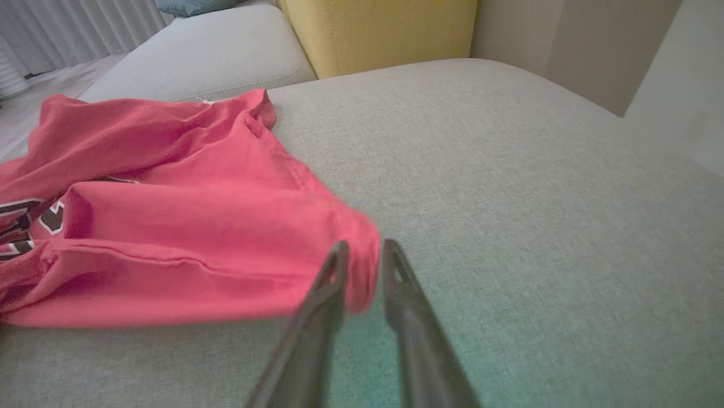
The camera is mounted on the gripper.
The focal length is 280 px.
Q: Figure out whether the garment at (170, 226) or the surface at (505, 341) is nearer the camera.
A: The surface at (505, 341)
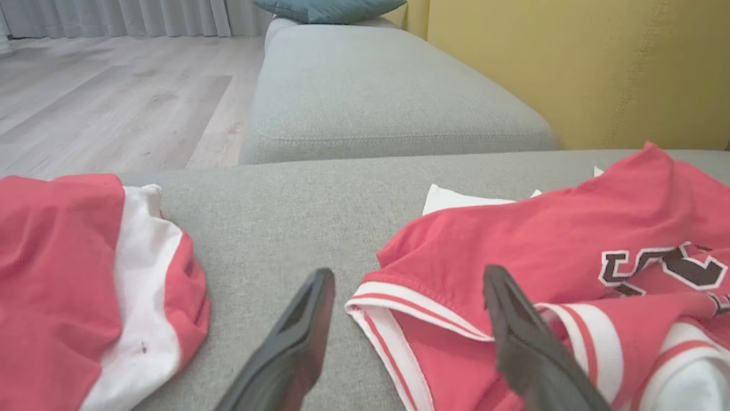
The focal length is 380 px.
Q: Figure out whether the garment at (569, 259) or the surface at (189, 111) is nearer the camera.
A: The garment at (569, 259)
